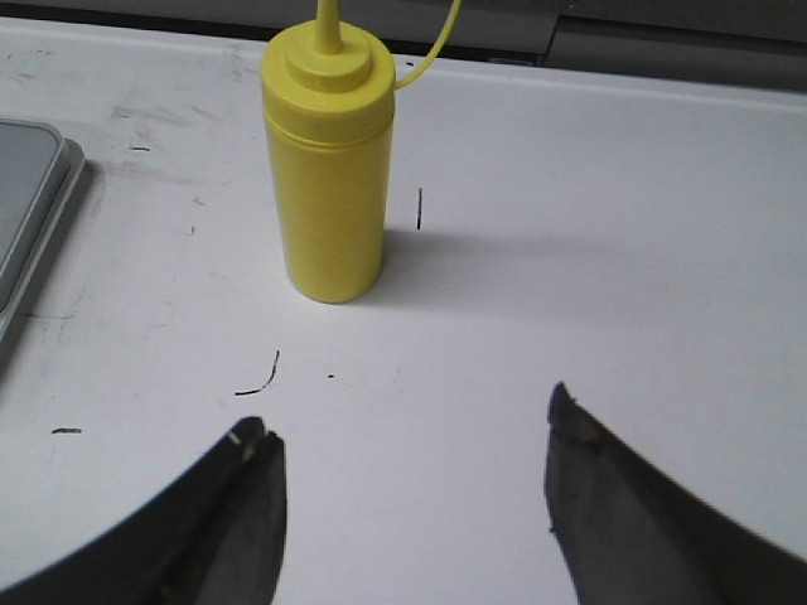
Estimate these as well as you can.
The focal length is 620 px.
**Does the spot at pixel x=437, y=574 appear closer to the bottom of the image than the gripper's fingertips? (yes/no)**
Yes.

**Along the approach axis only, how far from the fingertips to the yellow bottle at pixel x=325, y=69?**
Depth-wise, along the approach, the yellow bottle at pixel x=325, y=69 lies in front of the fingers by 18.2 cm.

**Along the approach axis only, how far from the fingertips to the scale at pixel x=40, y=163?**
Depth-wise, along the approach, the scale at pixel x=40, y=163 lies in front of the fingers by 30.0 cm.

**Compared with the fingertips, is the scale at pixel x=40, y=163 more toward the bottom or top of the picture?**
The scale at pixel x=40, y=163 is closer to the top edge than the fingertips.

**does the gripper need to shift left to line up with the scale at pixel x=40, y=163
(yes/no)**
Yes.

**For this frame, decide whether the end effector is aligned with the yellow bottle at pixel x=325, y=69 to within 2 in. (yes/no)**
No.

